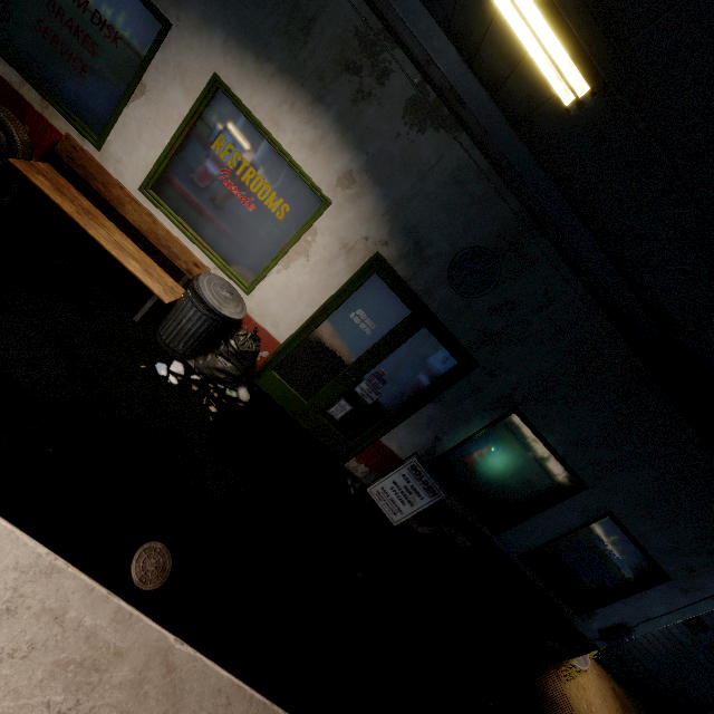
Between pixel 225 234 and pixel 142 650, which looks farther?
pixel 225 234

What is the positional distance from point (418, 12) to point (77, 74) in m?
3.70

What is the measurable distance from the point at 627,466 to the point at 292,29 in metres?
6.59

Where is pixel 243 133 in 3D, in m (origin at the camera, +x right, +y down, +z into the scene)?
(-1.26, -2.48, 3.96)

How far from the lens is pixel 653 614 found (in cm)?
590

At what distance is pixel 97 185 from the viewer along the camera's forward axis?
413 cm

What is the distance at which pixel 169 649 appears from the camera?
2.34 meters

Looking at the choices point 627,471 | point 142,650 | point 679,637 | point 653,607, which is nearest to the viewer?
point 142,650

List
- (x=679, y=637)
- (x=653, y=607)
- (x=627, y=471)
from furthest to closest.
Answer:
(x=679, y=637), (x=653, y=607), (x=627, y=471)

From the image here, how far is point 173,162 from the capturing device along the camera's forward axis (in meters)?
4.16

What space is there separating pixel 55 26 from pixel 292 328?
4.02 m

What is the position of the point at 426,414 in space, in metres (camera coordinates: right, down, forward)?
(0.97, 0.80, 4.97)

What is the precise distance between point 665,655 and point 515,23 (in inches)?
460

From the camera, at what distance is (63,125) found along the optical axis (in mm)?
4098

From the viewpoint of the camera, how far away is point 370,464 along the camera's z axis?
5414 millimetres

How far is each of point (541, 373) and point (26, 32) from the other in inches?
276

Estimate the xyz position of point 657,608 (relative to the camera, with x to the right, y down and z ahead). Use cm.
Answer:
(492, 412, 584)

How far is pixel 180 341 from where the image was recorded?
4.21m

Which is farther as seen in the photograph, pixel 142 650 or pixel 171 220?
pixel 171 220

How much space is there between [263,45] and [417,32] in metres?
1.54

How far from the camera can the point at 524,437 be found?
5.00m

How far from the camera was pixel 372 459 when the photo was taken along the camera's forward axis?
5371mm

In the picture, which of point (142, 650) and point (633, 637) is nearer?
point (142, 650)
